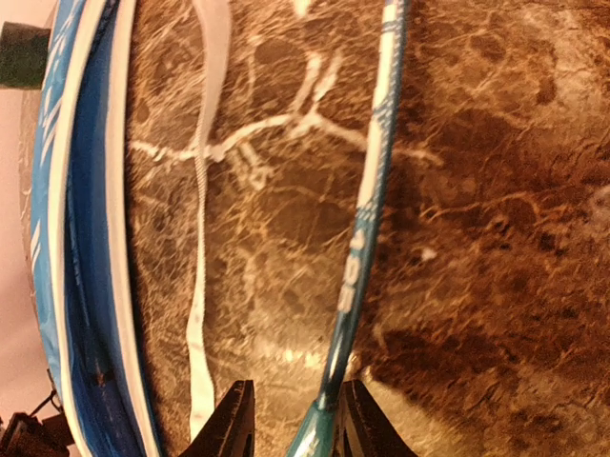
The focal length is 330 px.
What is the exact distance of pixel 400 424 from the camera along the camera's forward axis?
0.096 metres

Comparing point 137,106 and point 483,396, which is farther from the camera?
point 137,106

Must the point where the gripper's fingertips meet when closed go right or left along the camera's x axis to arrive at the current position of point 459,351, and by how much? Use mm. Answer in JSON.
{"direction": "right", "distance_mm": 48}

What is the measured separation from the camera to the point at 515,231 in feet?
0.240

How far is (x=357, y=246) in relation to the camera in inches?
3.75

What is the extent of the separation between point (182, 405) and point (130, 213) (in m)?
0.125

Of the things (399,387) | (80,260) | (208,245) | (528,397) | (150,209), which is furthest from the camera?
(80,260)

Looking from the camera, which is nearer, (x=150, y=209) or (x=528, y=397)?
(x=528, y=397)

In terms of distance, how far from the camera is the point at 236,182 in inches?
5.04

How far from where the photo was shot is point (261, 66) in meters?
0.116

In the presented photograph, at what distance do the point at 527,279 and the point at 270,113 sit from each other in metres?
0.101

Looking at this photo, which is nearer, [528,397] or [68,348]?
[528,397]

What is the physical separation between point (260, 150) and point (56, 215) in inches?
5.29

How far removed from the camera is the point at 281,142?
11.4cm

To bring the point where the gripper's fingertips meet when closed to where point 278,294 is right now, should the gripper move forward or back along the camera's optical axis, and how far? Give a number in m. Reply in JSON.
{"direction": "forward", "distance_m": 0.027}

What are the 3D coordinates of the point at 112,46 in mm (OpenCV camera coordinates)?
(-122, -121, 170)

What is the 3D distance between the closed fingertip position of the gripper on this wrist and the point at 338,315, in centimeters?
2.9

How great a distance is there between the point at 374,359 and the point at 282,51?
0.374 feet

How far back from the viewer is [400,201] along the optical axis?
3.60 inches

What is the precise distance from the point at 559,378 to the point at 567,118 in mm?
72

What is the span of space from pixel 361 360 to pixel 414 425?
3.1cm

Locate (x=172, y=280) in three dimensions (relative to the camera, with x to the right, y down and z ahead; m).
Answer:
(-0.065, 0.027, 0.162)

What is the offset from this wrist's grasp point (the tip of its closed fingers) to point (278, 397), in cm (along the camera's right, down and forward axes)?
(-0.8, 2.0, 3.3)

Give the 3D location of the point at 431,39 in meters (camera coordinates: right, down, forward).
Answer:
(0.040, -0.056, 0.079)

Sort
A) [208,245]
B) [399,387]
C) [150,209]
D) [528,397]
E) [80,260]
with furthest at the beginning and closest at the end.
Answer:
[80,260], [150,209], [208,245], [399,387], [528,397]

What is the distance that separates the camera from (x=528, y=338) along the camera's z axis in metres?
0.072

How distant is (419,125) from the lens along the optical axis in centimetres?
8.6
